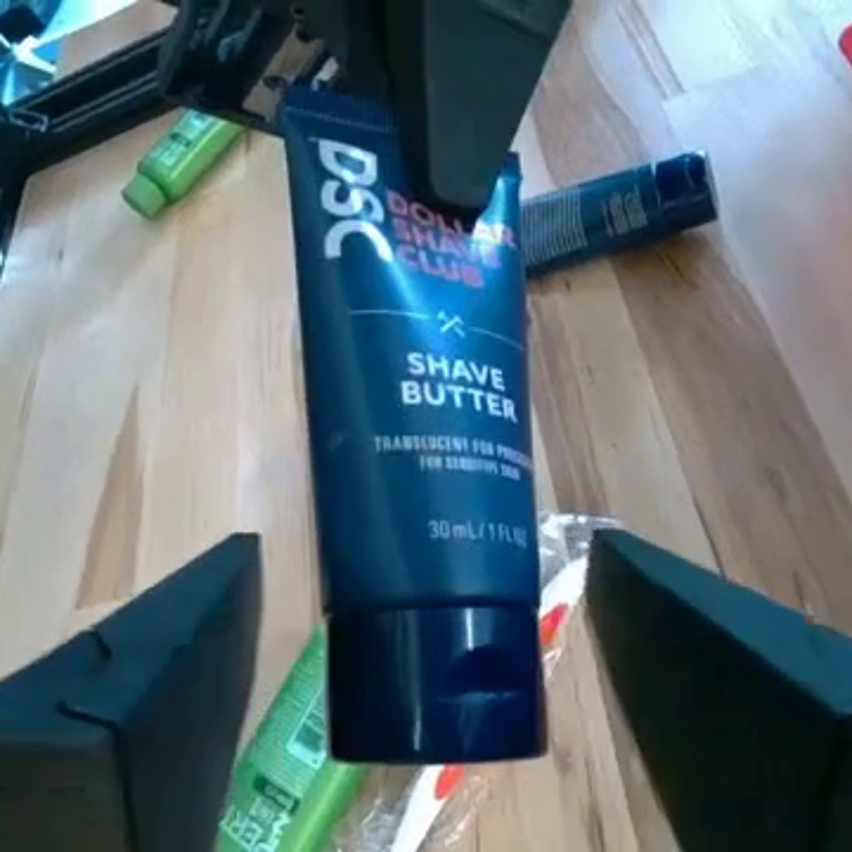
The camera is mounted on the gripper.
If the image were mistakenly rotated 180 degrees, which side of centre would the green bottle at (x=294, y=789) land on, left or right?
right
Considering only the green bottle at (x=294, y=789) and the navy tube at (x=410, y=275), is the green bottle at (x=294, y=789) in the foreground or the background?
the background
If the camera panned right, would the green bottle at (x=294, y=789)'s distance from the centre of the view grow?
yes
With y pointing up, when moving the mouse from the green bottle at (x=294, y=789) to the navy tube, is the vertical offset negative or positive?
positive
